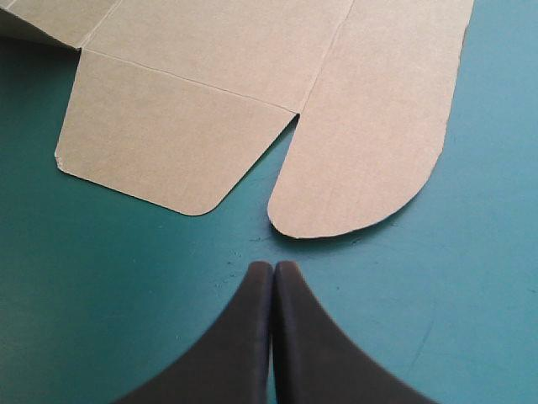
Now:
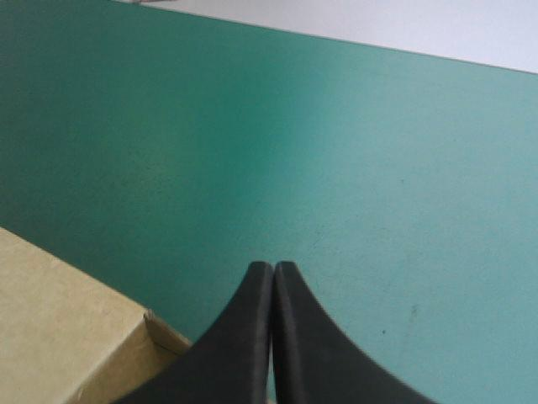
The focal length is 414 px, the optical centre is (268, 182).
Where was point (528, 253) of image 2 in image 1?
out of view
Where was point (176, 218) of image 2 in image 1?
out of view
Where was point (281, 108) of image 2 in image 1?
out of view
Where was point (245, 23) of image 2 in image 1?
out of view
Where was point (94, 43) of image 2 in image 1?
out of view
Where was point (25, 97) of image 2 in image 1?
out of view
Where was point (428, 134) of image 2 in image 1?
out of view
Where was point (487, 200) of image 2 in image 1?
out of view
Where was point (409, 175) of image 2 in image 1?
out of view
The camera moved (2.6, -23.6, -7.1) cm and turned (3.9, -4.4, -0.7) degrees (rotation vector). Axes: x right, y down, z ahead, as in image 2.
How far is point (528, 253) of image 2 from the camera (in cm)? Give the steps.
Same point in image 1: out of view, so can't triangulate
Depth by eye ≈ 42.9 cm
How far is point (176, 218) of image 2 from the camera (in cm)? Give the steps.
Same point in image 1: out of view, so can't triangulate
Depth by eye ≈ 48.3 cm
